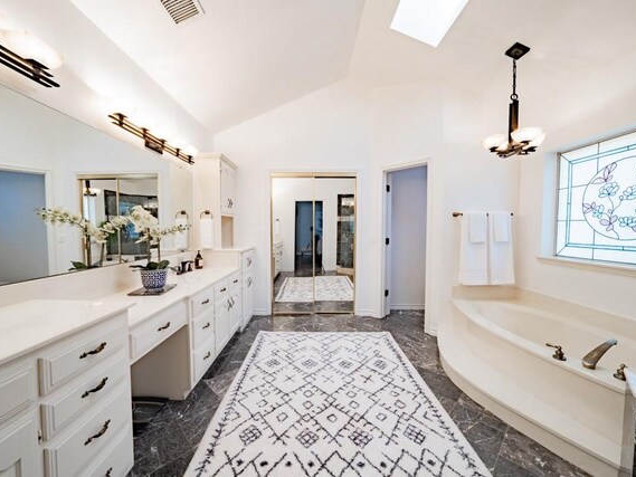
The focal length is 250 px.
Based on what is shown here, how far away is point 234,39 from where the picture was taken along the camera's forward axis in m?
2.05

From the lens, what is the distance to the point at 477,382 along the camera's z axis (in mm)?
1882

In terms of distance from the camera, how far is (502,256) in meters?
2.86

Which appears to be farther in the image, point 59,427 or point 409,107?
point 409,107

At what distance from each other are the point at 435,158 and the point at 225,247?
294cm

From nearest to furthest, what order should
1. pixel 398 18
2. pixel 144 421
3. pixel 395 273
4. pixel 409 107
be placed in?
pixel 144 421 < pixel 398 18 < pixel 409 107 < pixel 395 273

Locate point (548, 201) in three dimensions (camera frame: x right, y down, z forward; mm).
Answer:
(2393, -385, 2646)

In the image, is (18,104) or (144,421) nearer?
(18,104)

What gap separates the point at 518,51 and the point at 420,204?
1.99 m

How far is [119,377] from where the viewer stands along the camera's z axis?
1155mm

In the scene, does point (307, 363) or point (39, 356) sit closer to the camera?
point (39, 356)

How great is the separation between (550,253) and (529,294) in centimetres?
49

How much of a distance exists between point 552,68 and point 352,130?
6.69 feet

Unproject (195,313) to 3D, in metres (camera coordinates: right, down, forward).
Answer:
(-0.95, 0.58, 1.86)

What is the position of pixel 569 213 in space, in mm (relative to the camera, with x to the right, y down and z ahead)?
(2513, -246, 2551)

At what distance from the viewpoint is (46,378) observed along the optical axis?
83cm

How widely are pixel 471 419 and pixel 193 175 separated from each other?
11.1ft

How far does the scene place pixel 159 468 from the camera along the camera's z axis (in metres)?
1.31

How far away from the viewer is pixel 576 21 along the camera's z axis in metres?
1.82

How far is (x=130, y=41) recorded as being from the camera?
5.82 feet

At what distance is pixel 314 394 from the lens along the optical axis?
188 cm

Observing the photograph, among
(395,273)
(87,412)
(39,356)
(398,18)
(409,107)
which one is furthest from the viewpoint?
(395,273)

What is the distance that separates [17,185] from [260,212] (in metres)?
2.48
